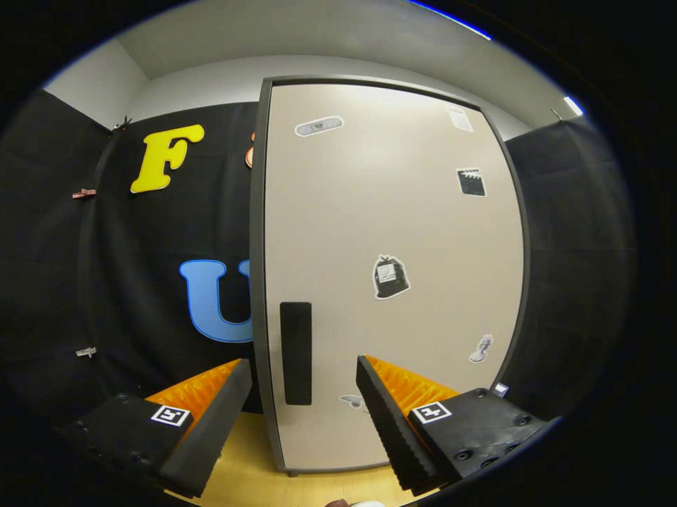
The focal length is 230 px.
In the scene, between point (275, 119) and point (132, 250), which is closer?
point (275, 119)

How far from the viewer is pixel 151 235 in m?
0.571

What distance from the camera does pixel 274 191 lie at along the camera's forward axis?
0.255m

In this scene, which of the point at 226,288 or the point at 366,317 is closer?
the point at 366,317

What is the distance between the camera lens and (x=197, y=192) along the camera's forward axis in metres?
0.621

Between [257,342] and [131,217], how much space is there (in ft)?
2.398

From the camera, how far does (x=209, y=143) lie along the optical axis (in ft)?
2.065

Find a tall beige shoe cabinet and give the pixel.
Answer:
(390, 282)

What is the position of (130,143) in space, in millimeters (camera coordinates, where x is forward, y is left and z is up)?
(535, 813, 548)

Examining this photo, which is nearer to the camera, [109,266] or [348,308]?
[348,308]

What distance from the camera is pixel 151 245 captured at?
0.568 metres

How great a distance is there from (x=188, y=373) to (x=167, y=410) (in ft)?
2.512

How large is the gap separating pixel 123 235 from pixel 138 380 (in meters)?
0.619

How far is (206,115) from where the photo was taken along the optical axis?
62.5 cm

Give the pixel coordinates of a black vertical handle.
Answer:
(295, 352)

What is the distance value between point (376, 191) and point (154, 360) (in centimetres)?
86.6

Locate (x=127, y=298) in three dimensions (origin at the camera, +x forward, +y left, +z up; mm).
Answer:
(510, 683, -165)

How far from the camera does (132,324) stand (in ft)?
1.654

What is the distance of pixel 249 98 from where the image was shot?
695 millimetres
